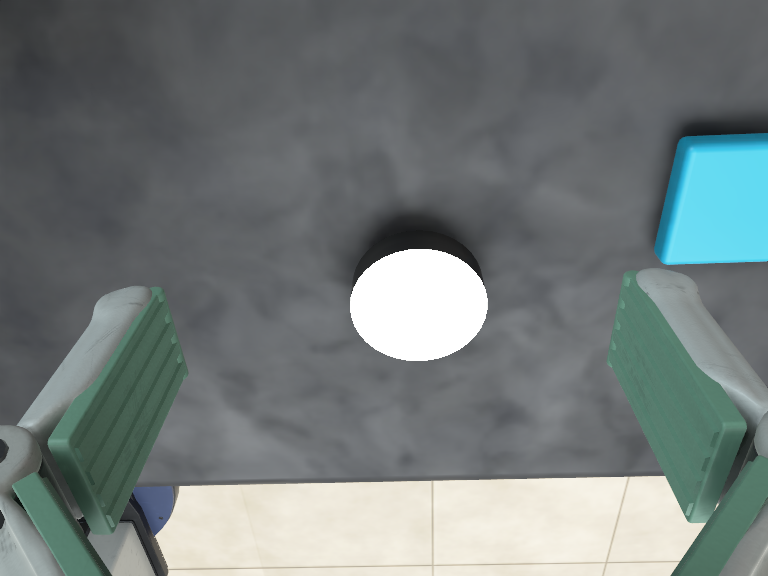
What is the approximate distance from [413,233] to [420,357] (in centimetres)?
5.5

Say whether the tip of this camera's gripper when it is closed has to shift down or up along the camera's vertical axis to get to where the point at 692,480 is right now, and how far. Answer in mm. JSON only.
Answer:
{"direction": "down", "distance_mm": 24}

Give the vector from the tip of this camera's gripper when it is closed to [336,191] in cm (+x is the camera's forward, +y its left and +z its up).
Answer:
(10.2, 2.0, 4.5)

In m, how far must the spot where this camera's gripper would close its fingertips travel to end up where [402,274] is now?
0.106

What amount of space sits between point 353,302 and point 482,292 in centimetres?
5.2

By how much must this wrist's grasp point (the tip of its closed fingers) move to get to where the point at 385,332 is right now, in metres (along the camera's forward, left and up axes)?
(0.121, 0.001, -0.011)

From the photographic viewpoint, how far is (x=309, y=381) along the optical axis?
293 mm

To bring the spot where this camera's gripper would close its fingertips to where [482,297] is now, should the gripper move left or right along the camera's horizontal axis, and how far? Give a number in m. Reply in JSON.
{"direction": "right", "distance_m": 0.038}

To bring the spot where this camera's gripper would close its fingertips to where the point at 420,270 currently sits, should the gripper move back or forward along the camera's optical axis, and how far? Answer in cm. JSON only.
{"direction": "forward", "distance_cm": 10.4}

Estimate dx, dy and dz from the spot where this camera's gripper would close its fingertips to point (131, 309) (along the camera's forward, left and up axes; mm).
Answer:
(-14, 52, 3)

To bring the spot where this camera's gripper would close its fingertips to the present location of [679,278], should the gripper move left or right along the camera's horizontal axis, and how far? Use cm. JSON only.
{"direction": "right", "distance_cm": 5.7}

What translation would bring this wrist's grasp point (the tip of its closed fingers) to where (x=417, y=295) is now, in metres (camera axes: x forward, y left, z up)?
(0.111, -0.012, 0.004)

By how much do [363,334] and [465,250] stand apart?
0.181ft

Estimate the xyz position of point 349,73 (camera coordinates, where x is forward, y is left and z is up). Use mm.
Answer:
(213, 12, 75)

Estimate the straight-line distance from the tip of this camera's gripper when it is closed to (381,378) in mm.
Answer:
160

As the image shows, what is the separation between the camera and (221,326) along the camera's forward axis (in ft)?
0.905

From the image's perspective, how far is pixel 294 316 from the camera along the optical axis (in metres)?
0.272

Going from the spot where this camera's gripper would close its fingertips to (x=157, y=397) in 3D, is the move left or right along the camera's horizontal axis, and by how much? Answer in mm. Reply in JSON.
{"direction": "left", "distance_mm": 48}

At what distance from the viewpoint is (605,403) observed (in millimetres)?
299

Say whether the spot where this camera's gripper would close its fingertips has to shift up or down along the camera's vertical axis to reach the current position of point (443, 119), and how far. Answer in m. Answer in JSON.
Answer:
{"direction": "up", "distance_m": 0.069}
